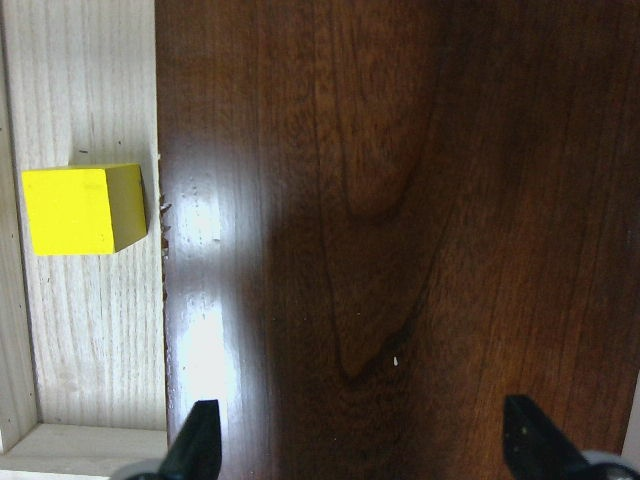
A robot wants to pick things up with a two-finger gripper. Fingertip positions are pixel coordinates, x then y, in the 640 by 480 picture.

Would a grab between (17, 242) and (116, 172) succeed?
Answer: No

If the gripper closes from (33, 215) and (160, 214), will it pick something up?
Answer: Yes

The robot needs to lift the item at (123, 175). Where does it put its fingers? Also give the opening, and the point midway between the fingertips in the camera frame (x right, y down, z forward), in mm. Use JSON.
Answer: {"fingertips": [[77, 134], [106, 272]], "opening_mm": 89, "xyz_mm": [-147, -23, 296]}

